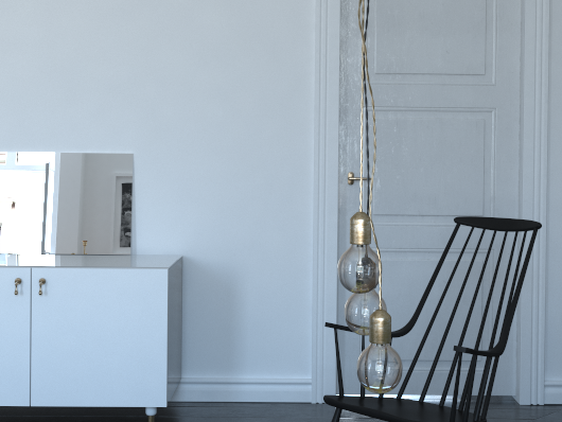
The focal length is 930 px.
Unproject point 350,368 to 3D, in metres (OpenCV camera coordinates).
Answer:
(0.35, 0.80, 4.78)

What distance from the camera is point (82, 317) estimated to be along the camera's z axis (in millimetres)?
4169

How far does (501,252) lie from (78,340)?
1881 mm

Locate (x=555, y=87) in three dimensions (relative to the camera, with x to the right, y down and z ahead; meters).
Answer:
(1.38, -0.62, 4.63)

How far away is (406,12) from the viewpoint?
15.3ft

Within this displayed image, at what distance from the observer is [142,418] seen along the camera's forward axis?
4.44 meters

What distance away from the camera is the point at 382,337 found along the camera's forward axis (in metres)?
1.49

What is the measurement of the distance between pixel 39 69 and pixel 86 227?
822mm

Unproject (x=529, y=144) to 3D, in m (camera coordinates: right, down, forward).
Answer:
(1.24, -0.33, 4.63)

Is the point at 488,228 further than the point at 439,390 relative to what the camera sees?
No

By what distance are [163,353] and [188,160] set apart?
3.34ft

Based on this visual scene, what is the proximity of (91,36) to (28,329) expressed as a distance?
1.48m

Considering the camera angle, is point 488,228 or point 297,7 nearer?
point 488,228

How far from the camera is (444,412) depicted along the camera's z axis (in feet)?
10.7

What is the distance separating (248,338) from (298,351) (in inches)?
10.2

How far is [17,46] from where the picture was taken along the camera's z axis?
4659mm

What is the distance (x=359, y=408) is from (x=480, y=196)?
1.89m

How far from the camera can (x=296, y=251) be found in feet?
15.4

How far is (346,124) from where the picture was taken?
471cm

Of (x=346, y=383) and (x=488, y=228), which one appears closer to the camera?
(x=488, y=228)

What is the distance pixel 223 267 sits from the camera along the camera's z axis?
15.5ft
